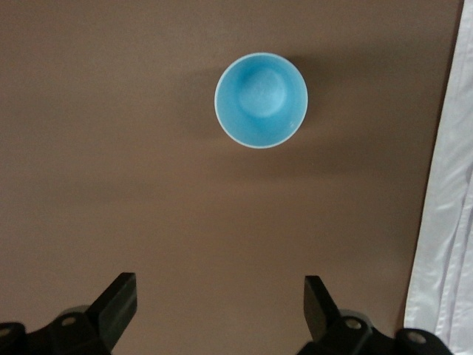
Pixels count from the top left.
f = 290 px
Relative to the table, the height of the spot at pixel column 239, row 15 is 0.0 inches.
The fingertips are 7.8 inches off the table.
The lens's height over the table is 12.8 inches.
